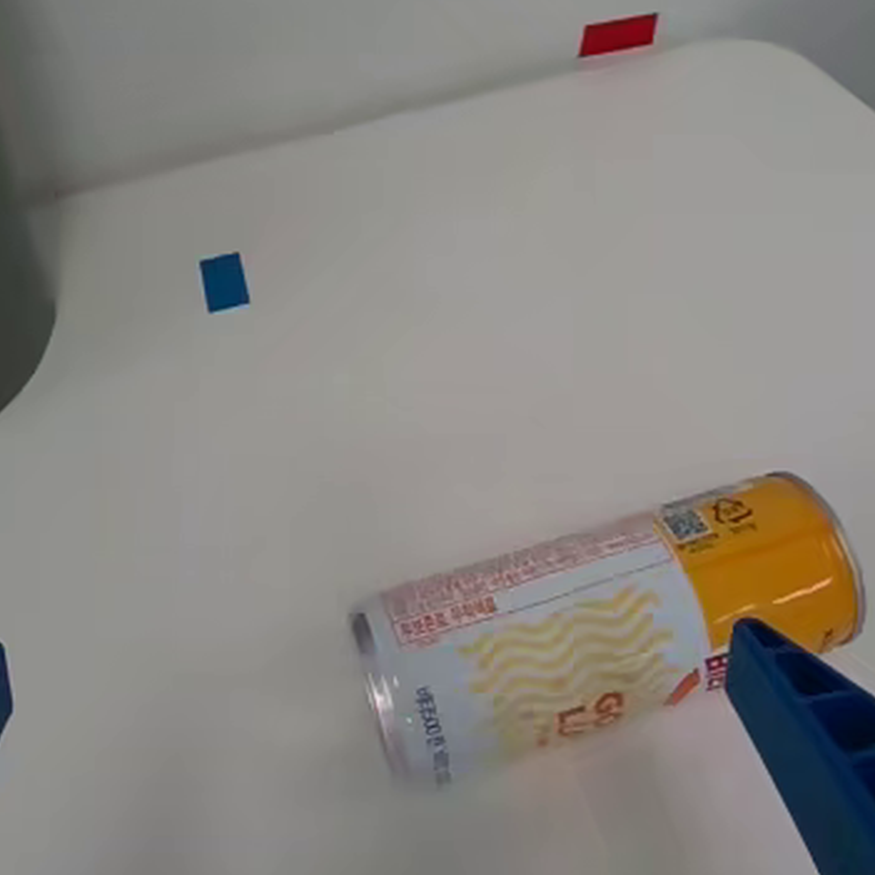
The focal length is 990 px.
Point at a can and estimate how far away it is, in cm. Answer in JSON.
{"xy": [612, 631], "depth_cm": 25.0}
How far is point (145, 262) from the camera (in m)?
0.455
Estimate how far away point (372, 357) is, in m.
0.396
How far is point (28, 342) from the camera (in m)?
0.404
